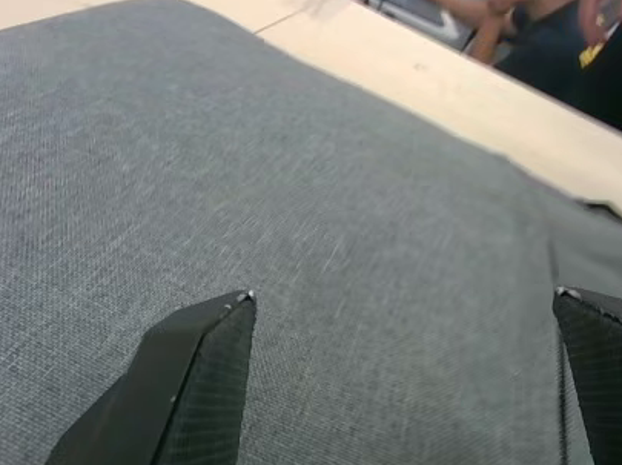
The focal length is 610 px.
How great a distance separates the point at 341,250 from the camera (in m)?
0.16

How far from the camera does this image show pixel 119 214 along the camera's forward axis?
0.473 ft

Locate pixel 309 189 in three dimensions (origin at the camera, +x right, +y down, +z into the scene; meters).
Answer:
(-0.001, -0.012, 0.180)

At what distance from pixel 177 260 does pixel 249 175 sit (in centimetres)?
4.7

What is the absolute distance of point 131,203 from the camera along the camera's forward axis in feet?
0.49

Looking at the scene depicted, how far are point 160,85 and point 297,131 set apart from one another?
0.05 meters

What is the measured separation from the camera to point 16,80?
18.3cm

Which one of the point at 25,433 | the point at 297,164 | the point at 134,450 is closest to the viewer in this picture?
the point at 134,450

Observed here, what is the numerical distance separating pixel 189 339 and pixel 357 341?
6.4cm

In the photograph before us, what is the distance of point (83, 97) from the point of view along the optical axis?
0.613ft

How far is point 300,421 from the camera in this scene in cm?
11.2

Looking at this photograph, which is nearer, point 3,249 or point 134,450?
point 134,450

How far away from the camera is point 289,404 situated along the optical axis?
0.11 metres

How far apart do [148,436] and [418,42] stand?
63.4cm

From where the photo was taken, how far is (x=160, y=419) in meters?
0.06

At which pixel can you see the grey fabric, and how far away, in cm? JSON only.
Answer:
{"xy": [378, 197], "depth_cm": 19.2}

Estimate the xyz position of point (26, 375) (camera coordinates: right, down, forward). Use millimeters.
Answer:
(-47, 24, 103)

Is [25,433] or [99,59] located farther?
[99,59]
